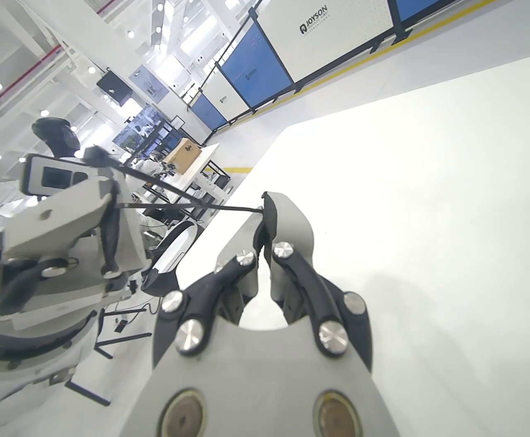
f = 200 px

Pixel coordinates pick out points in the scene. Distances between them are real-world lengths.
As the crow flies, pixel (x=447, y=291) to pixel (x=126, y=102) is 20 ft.
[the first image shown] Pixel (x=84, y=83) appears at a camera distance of 13 ft.
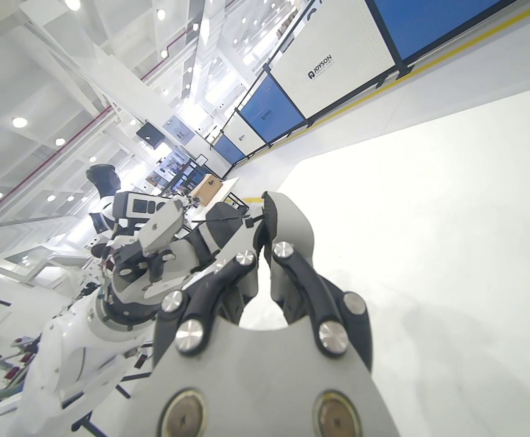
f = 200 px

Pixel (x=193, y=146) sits 16 ft from the camera.
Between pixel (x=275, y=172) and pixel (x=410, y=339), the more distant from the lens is pixel (x=275, y=172).
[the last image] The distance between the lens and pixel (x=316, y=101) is 8 ft.
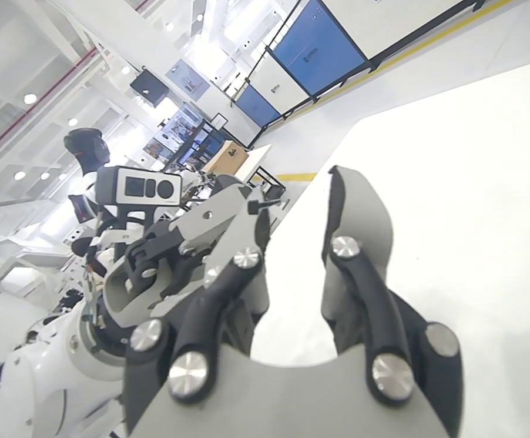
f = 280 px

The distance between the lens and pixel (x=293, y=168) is 9 ft.
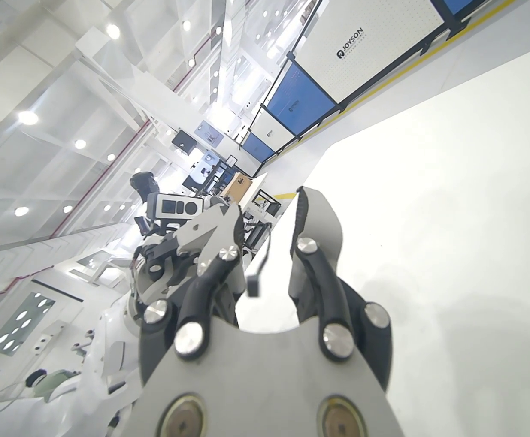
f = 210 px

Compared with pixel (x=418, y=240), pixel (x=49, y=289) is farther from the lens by 14 ft.
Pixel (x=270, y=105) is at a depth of 12 ft.
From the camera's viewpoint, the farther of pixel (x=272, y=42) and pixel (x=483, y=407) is pixel (x=272, y=42).
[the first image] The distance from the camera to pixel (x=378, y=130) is 1 ft.
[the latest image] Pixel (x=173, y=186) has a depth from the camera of 18 ft.
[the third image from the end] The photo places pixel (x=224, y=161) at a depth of 18 ft.
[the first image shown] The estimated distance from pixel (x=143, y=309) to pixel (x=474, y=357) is 9 ft.
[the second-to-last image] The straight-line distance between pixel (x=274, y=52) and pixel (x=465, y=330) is 13 ft.
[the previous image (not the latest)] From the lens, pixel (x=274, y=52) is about 12 ft away.
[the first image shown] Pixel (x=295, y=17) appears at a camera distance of 7 ft.
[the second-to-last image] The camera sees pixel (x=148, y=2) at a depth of 14 ft.
